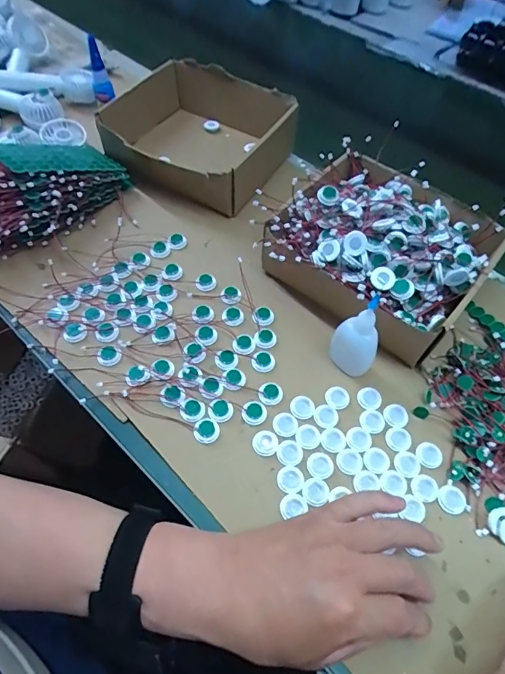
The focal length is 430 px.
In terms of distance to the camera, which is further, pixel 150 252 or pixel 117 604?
pixel 150 252

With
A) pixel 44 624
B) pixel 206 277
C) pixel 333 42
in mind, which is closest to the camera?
pixel 44 624

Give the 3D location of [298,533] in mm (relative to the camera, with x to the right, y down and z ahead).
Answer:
(33, 140, 306)

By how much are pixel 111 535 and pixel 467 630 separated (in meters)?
0.273

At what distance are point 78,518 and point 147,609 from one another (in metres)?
0.077

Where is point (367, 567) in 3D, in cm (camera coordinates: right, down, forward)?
(7.6, 15.3, 28.3)

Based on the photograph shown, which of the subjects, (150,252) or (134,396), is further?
(150,252)

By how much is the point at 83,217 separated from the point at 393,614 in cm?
50.5

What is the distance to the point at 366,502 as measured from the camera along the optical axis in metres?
0.319

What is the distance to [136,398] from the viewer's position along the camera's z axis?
39.8 centimetres

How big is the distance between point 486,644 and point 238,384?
0.911 ft

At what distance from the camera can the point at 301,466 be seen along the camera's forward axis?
378 millimetres

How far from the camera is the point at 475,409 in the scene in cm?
39.8

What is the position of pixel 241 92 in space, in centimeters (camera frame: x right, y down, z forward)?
(-1.6, -35.0, 61.3)

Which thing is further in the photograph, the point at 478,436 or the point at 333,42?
the point at 333,42

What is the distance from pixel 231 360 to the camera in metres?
0.430

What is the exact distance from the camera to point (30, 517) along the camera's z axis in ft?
0.975

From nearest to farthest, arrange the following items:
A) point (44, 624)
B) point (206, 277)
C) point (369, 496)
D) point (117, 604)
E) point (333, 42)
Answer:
1. point (117, 604)
2. point (369, 496)
3. point (44, 624)
4. point (206, 277)
5. point (333, 42)

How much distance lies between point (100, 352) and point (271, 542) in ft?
0.792

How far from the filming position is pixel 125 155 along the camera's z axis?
54.0 cm

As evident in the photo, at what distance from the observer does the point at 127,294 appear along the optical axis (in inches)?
18.41

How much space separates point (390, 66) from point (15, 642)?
1.015 meters

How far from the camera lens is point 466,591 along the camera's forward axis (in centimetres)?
33.3
